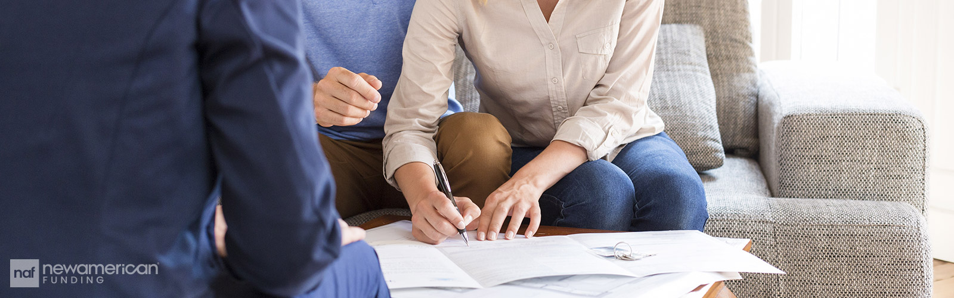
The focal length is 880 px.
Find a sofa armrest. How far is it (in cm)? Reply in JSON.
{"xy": [839, 136], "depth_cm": 158.1}
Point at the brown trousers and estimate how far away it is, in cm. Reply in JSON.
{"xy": [456, 154], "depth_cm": 140.5}
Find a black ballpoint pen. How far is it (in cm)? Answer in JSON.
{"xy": [446, 192], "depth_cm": 127.2}
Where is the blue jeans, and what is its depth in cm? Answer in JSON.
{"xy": [627, 190], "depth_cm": 137.7}
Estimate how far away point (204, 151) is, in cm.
77.9
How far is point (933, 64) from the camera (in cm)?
220.1
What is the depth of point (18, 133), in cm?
74.8
